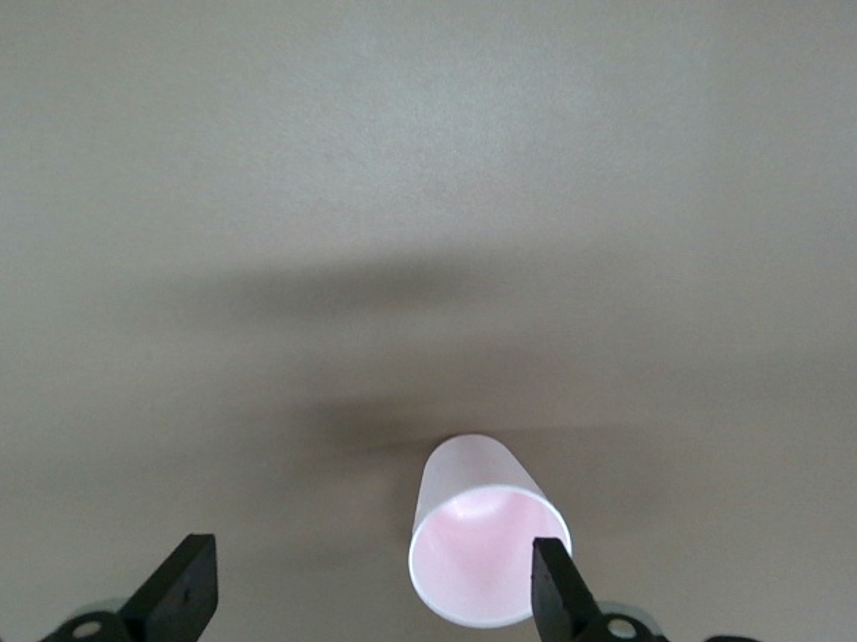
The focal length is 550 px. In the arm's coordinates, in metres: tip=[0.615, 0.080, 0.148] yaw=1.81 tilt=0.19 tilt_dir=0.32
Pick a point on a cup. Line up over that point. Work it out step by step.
Cup: at (480, 549)
Spot straight below the gripper: (388, 381)
Error right in the image ~ 0.050 m
Error up in the image ~ -0.090 m
Image right, in the arm's axes = (cos(yaw), sin(yaw)) = (cos(1.81), sin(1.81)) = (-0.237, 0.972)
Image up, in the arm's axes = (-sin(yaw), cos(yaw)) = (-0.972, -0.237)
Move = error right * image right + error up * image up = 0.050 * (-0.237, 0.972) + (-0.090) * (-0.972, -0.237) = (0.076, 0.070) m
Goal = tip + move = (0.615, 0.080) + (0.076, 0.070) = (0.691, 0.150) m
Length of the move = sqrt(0.076**2 + 0.070**2) = 0.103 m
Lined up already (within 0.02 m)? 0.103 >= 0.02, so no
